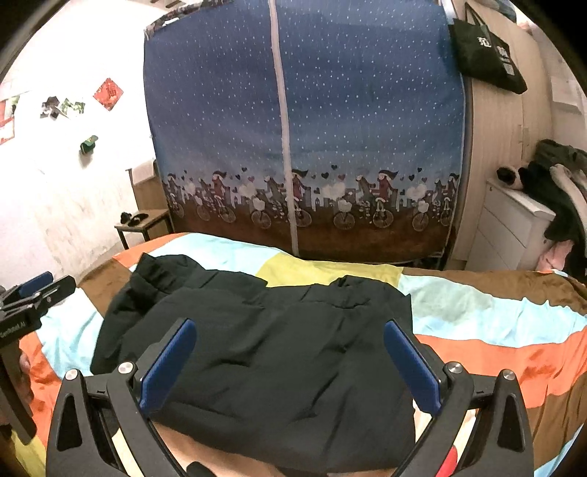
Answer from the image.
Input: What's the distance from my viewpoint to the point at column 285, row 279? Use a full sentence.
Output: The picture puts the point at column 285, row 279 at a depth of 48.3cm.
Input: What depth does the camera see the point at column 339, row 244 at? Tell me briefly.
Output: The point at column 339, row 244 sits 101.8cm from the camera.
Input: Straight-line distance, the point at column 385, row 228 to the point at column 169, row 139? Use a full sentence.
Output: Going straight from the point at column 385, row 228 to the point at column 169, row 139 covers 115.0cm.
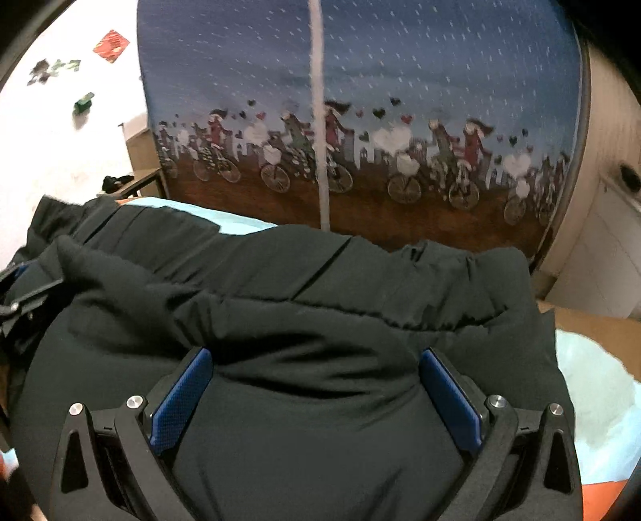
Input: What's the distance from my viewpoint to the point at column 248, row 148? Use a full sentence.
Output: The picture puts the point at column 248, row 148 at a depth of 64.4cm.
Input: What depth does the camera see the point at column 191, row 335 at? Tell me briefly.
Output: The point at column 191, row 335 sits 10.5cm from the camera.
Input: Straight-line distance, the point at column 296, row 79 to the point at column 408, row 116? Use a full sentence.
Output: Going straight from the point at column 296, row 79 to the point at column 408, row 116 covers 29.2cm.
